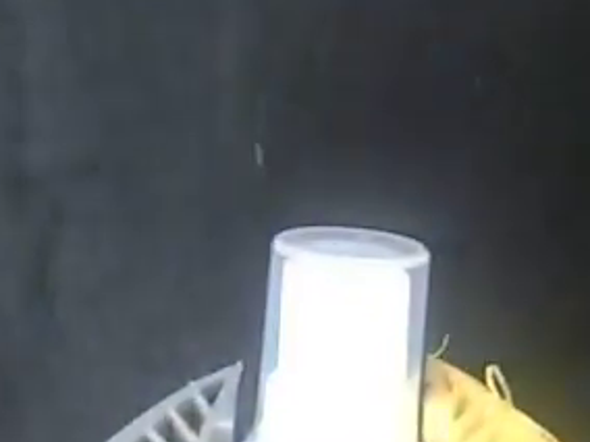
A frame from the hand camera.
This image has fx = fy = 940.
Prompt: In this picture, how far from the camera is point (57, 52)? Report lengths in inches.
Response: 4.2 in

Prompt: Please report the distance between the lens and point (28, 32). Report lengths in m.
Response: 0.107 m

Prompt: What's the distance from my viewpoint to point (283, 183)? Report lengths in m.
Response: 0.116 m

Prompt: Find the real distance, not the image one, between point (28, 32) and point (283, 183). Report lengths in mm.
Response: 33 mm

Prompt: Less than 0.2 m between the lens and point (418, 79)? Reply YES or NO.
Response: YES

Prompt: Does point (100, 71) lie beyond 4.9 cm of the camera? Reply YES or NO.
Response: YES

